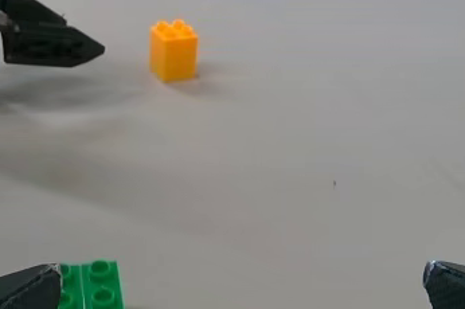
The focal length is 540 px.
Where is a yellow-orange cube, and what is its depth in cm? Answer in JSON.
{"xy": [171, 40], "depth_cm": 43.1}
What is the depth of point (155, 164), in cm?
34.7
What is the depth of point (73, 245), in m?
0.278
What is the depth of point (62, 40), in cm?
38.6
